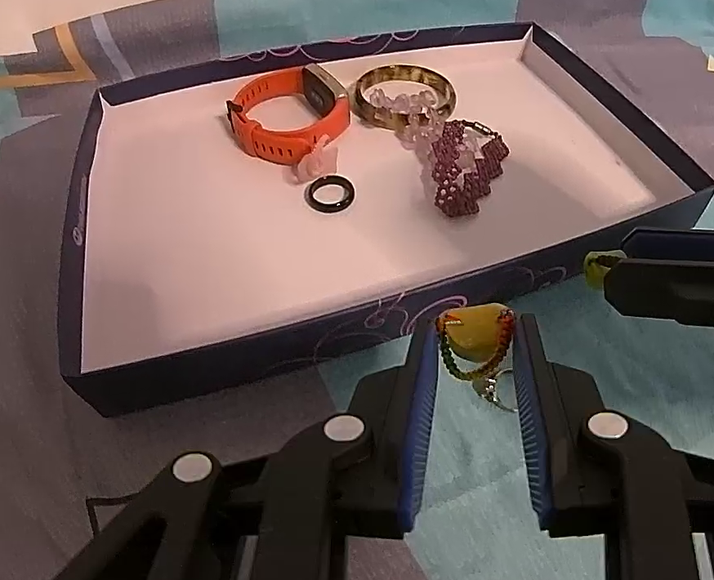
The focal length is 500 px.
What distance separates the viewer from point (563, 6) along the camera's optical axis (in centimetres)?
37.7

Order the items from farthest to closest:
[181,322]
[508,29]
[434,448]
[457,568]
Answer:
1. [508,29]
2. [181,322]
3. [434,448]
4. [457,568]

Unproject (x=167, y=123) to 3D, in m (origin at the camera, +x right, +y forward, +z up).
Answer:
(-0.117, 0.274, 0.092)

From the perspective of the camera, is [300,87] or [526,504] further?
[300,87]

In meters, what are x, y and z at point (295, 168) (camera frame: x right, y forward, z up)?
(-0.032, 0.248, 0.060)

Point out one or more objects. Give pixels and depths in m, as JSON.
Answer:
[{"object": "yellow pendant charm", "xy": [477, 330], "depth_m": 0.123}]

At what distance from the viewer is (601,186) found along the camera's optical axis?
0.799 feet

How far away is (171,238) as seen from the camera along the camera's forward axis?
224mm

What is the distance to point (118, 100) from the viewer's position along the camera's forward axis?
0.853 feet

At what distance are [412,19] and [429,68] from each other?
8.1 cm

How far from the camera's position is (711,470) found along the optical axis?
0.067 meters

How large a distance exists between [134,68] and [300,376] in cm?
27.0

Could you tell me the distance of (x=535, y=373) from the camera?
0.095 m

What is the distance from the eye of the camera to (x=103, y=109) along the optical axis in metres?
0.258

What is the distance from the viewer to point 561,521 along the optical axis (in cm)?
6.9

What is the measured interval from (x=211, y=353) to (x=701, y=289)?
0.149m

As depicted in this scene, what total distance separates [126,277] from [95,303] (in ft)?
0.064

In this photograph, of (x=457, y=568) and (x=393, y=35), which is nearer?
(x=457, y=568)
